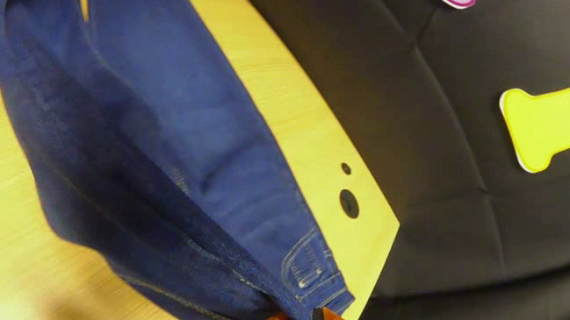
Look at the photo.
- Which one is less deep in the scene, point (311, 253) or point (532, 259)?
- Point (311, 253).
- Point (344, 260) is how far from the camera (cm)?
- Approximately 36.1 centimeters.
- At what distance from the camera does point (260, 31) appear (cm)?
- Approximately 49.9 centimeters.
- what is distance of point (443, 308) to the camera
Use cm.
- Approximately 48.3 centimeters.
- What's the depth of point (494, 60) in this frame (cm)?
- Approximately 30.3 centimeters.
